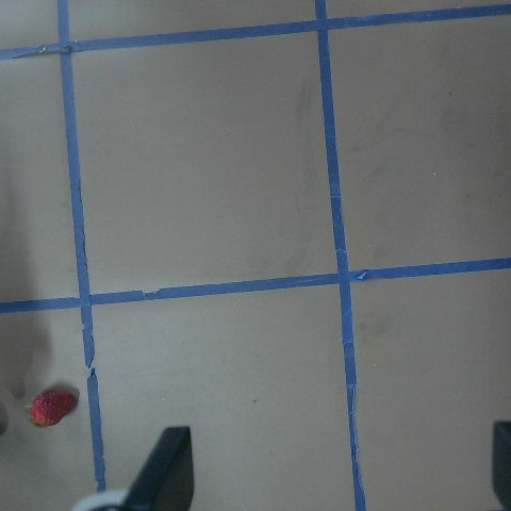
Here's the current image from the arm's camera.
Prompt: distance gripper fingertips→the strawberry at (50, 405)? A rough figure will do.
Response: Approximately 37 centimetres.

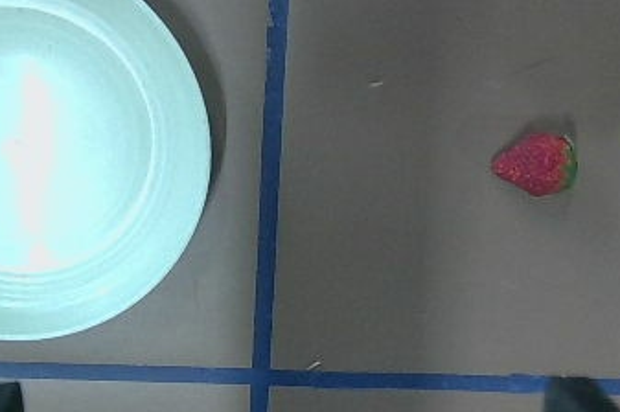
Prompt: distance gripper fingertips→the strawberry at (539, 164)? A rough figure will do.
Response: Approximately 29 centimetres.

